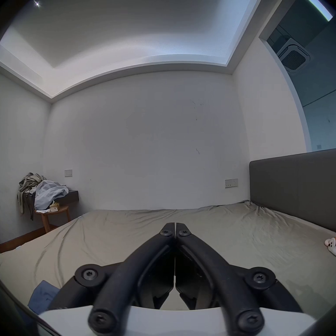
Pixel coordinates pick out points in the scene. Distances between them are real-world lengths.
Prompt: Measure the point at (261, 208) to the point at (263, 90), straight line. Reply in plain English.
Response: Estimated: 122.4 centimetres.

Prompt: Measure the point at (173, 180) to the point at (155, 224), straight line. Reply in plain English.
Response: Estimated: 54.2 centimetres.

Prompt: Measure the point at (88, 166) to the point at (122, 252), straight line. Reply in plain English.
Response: Estimated: 124.2 centimetres.

